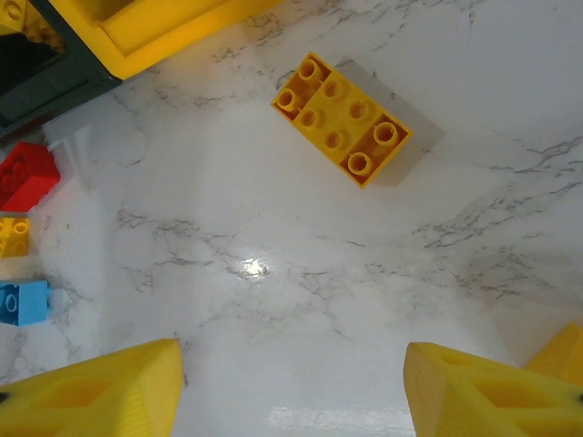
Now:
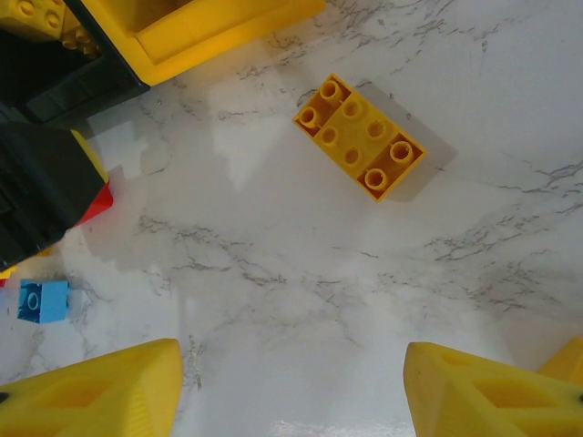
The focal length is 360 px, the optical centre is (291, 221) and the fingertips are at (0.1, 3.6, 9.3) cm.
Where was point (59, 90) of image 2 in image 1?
[26, 88]
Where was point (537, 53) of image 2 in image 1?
[528, 22]
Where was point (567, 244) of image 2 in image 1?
[561, 226]
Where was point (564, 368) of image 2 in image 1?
[559, 354]
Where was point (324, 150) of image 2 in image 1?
[304, 134]
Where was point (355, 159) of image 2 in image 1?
[336, 143]
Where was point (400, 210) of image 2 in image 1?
[386, 196]
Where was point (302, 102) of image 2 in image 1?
[281, 84]
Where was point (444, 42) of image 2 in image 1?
[429, 14]
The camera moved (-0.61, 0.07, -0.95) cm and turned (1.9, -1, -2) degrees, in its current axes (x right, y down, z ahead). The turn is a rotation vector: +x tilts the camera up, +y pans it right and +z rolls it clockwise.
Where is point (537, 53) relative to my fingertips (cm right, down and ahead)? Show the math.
Same point in image 1: (528, 22)
Lens distortion: small, but the shift is too small to rely on once the turn is undone
Depth ≈ 15.7 cm
Right of the camera ≈ 10.9 cm
Down from the camera ≈ -7.4 cm
From the fingertips = (right, down, depth) - fingertips = (10.9, -7.4, 15.7) - (0.1, 3.6, 9.3) = (10.8, -11.0, 6.4) cm
Would the fingertips close on that exact spot? no
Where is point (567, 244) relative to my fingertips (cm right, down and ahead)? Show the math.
Same point in image 1: (561, 226)
Lens distortion: small
With the camera's turn undone = (561, 226) rotated by (-1.9, 1, 2) degrees = (571, 248)
Shift in x = 571 - 567 = 4 px, too small to triangulate
Depth ≈ 14.8 cm
Right of the camera ≈ 11.5 cm
Down from the camera ≈ 1.0 cm
From the fingertips = (right, down, depth) - fingertips = (11.5, 1.0, 14.8) - (0.1, 3.6, 9.3) = (11.4, -2.6, 5.5) cm
Would the fingertips close on that exact spot? no
